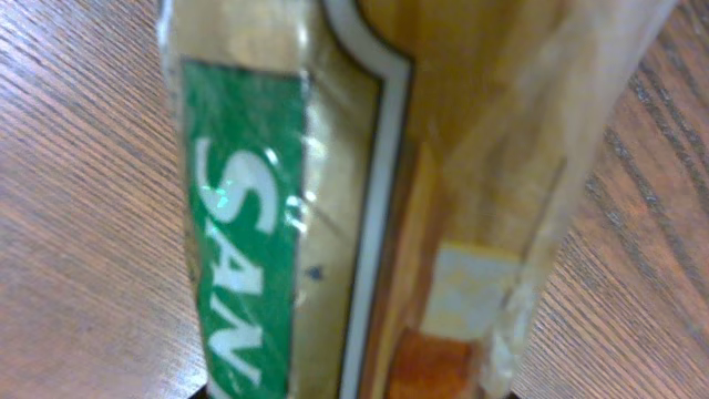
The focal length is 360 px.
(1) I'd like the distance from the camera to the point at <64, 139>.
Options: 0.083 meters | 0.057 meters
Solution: 0.083 meters
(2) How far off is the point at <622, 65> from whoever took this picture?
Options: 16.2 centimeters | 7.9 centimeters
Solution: 7.9 centimeters
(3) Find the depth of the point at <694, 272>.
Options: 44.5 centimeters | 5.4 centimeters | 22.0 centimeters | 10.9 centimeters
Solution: 10.9 centimeters
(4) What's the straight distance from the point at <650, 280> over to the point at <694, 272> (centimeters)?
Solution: 1.3 centimeters
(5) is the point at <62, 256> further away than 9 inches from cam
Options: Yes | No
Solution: No
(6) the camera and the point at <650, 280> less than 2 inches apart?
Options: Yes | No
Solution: No
